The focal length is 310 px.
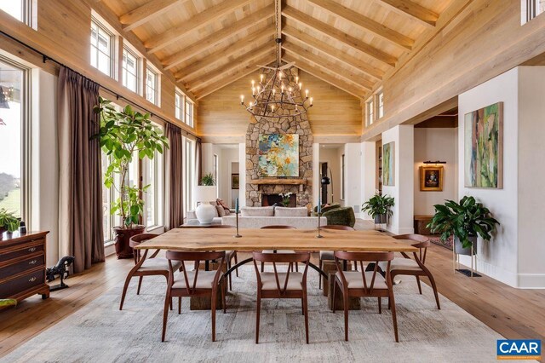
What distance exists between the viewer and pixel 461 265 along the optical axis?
4.74 metres

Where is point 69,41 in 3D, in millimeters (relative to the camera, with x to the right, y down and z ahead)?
(-2715, -1873, 4207)

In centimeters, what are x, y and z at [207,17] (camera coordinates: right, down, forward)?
(-131, -330, 634)

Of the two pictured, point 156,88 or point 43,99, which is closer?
point 43,99

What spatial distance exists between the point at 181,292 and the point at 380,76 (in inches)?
307

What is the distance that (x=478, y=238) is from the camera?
4418 millimetres

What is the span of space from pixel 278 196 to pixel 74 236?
7.45 meters

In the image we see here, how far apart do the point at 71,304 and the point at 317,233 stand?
2.64 m

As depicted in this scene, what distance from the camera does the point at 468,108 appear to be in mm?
4582

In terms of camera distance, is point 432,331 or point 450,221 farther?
point 450,221

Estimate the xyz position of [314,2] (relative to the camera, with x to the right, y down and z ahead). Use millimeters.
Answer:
(840, -3554, 6270)

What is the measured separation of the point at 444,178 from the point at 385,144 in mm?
1618

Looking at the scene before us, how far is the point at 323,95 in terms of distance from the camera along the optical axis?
10844 millimetres

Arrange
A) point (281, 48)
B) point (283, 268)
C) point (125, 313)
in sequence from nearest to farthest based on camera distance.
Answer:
point (125, 313)
point (283, 268)
point (281, 48)

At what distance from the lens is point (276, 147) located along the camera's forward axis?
10.8 meters

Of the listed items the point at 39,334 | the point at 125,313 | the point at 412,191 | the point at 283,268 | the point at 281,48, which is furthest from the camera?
the point at 281,48

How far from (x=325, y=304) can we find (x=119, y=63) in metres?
5.20

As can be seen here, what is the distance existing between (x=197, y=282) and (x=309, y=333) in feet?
3.40

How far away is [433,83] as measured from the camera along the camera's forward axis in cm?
567

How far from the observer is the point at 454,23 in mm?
4945

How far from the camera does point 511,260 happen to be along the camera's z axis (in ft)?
12.4

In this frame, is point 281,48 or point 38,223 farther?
point 281,48

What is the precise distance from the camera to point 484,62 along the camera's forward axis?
4188mm
